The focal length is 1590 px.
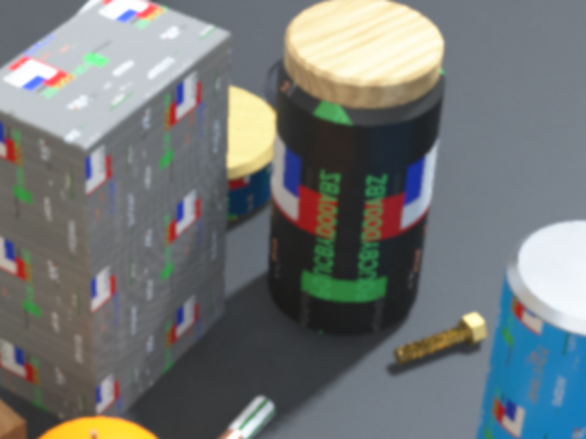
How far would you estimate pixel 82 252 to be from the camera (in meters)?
0.629

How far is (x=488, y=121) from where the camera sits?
0.895 m

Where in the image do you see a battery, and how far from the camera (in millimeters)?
[237,436], 688 millimeters

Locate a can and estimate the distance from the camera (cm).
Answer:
(572, 374), 60.4 cm

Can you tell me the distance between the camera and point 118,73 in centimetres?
63.4

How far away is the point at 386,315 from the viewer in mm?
745

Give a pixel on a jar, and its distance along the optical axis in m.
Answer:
(354, 164), 0.683 m

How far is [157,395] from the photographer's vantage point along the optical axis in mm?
719

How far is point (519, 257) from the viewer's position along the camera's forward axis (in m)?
0.616

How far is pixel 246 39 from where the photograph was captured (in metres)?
0.950
